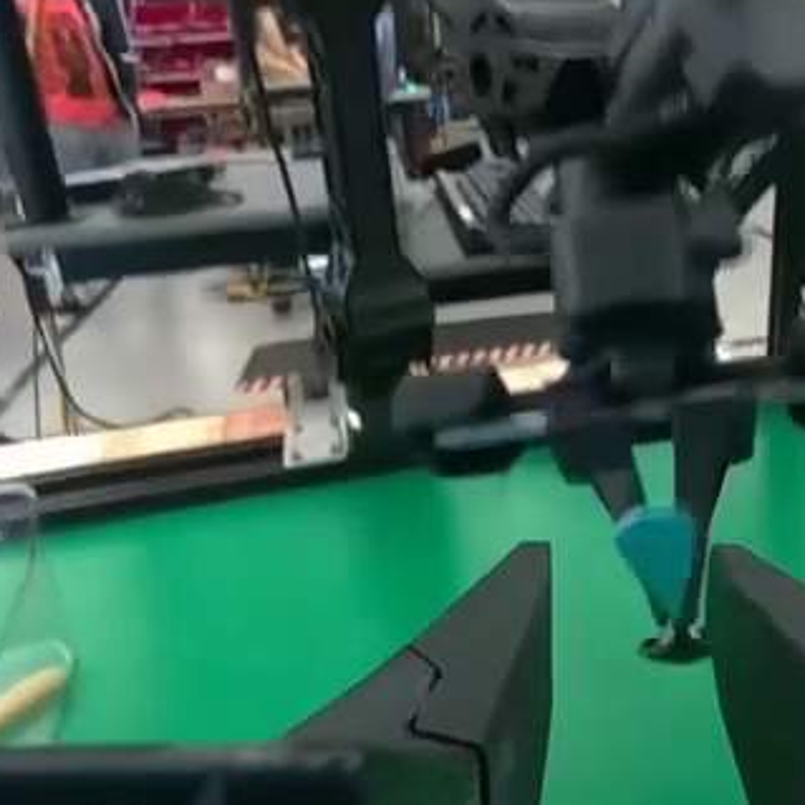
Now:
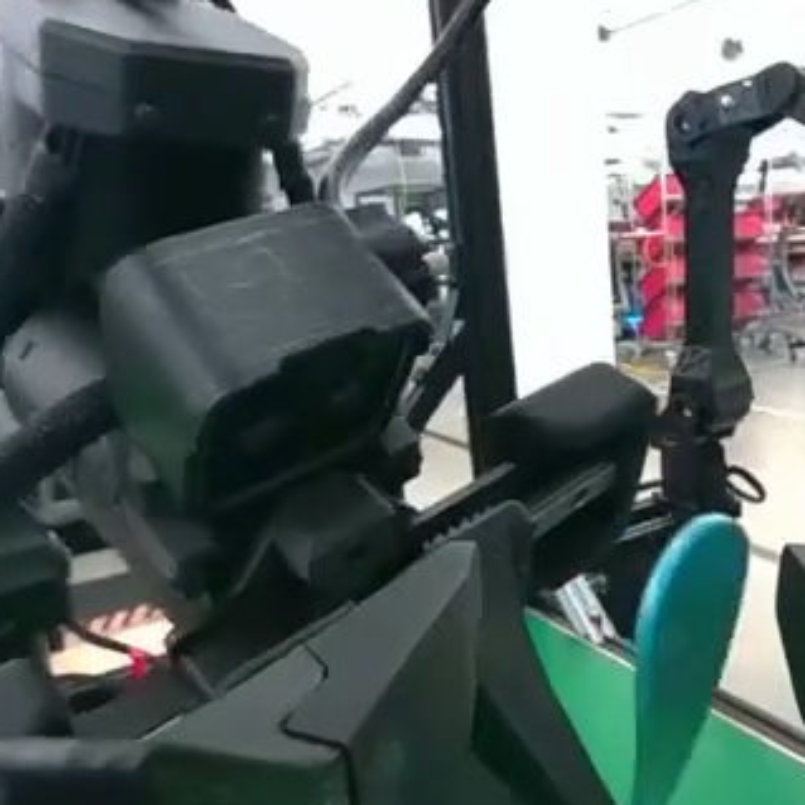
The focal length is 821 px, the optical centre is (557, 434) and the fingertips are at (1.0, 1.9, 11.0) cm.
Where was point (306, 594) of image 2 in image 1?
[619, 393]
